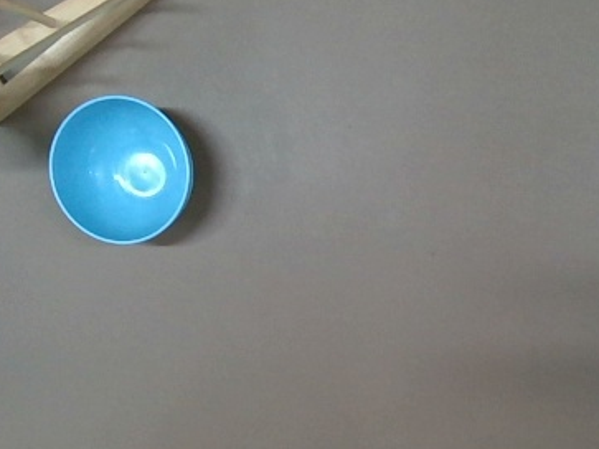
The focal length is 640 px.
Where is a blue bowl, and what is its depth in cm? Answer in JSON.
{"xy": [122, 167], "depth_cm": 62.0}
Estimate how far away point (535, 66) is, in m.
0.60
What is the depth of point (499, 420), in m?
0.65
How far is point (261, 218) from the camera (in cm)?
63.5
